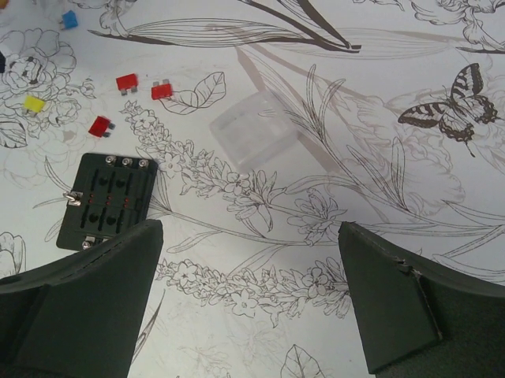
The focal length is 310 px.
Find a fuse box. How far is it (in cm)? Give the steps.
Position in the image: (111, 201)
Edges: (66, 195), (147, 212)
Span in pixels = sqrt((147 - 66)**2 + (212 - 195)**2) = 83 px
Real span ~ 6.9 cm
Distance from the camera = focal length * real span / span in pixels = 310 * 6.9 / 83 = 25.8 cm
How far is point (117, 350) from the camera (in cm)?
10.2
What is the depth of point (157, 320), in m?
0.238
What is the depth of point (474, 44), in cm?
27.9
